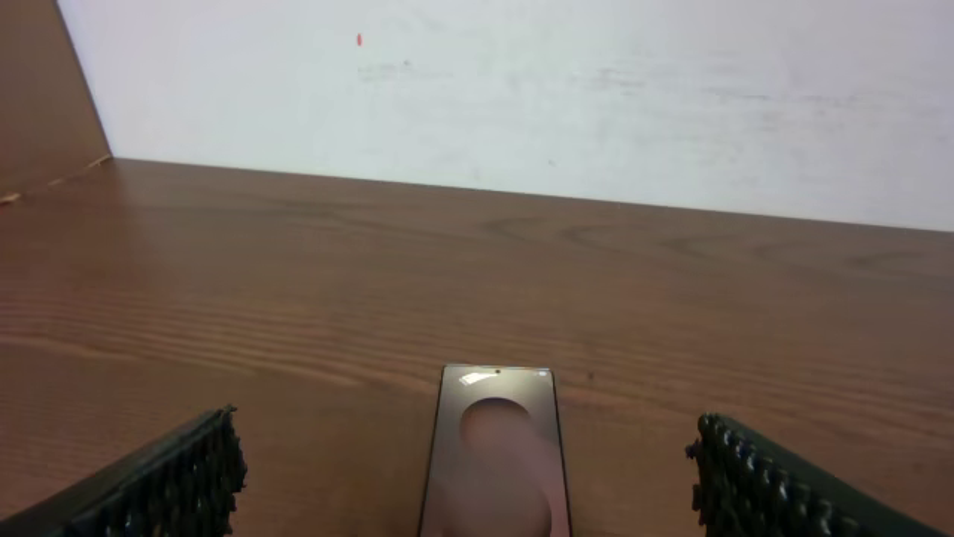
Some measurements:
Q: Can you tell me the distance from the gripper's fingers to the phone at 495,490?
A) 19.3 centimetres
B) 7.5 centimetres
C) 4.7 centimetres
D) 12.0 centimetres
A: A
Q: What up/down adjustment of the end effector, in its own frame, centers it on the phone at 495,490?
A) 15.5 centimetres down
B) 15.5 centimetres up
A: A
